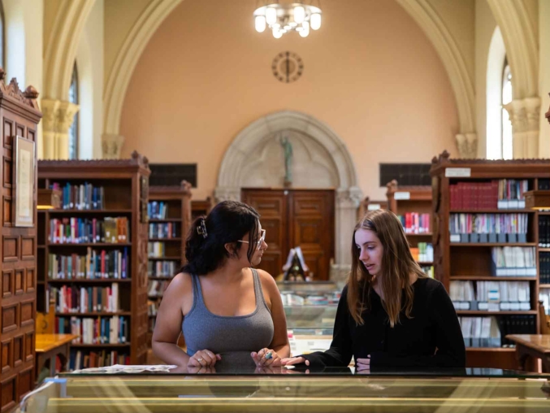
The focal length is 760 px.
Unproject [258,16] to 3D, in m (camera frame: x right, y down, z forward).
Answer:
(-0.23, -2.68, 10.77)

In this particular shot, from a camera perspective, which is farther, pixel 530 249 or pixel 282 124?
pixel 282 124

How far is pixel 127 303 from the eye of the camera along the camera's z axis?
824 centimetres

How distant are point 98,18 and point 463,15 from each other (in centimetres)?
682

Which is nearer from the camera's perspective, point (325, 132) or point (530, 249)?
point (530, 249)

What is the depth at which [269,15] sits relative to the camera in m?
10.5

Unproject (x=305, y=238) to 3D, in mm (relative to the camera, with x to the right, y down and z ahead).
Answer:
(612, 654, 15566)

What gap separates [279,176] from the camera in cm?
1559

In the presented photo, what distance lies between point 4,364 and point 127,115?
416 inches

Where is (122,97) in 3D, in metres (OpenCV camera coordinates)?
(-2.90, -2.07, 14.49)

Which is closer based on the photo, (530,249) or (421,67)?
(530,249)

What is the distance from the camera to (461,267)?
795cm

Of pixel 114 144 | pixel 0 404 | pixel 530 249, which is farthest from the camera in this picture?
pixel 114 144

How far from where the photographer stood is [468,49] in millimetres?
14377

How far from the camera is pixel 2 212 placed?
16.8 feet

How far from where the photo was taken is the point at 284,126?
15.3 m

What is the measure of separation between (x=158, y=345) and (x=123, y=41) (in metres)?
12.6

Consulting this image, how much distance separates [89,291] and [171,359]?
590 centimetres

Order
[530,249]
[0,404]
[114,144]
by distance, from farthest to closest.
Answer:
1. [114,144]
2. [530,249]
3. [0,404]

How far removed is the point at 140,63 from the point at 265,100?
261 centimetres

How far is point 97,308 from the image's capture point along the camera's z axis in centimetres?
812

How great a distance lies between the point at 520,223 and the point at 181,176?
8.66 metres

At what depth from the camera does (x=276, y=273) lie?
15.5 m
